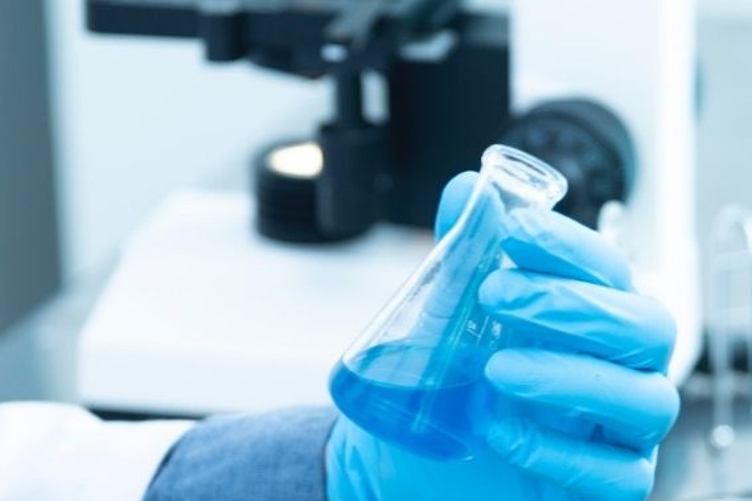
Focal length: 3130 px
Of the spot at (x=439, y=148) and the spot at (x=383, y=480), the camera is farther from the spot at (x=439, y=148).
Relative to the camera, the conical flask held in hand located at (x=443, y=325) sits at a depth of 98 centimetres.
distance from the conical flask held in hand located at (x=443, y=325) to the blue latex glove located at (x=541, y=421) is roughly 5 centimetres
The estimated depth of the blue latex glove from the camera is 102 centimetres.
